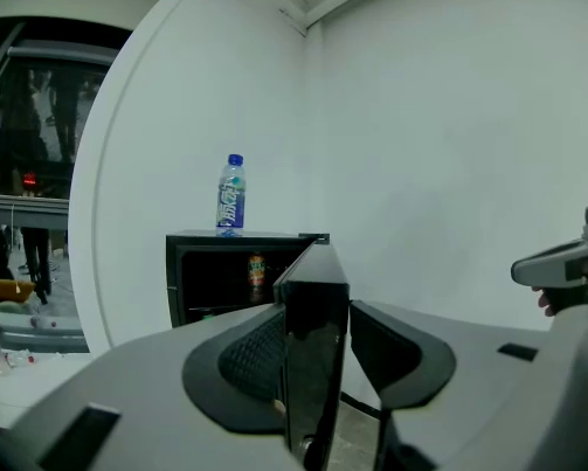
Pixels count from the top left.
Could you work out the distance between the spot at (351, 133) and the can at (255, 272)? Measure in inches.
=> 31.2
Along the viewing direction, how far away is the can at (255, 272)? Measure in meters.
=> 0.587
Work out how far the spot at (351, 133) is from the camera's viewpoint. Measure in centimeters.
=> 77.9
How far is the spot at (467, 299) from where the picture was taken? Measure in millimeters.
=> 457
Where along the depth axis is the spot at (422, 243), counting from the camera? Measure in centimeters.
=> 58.1
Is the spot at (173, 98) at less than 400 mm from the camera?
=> No.
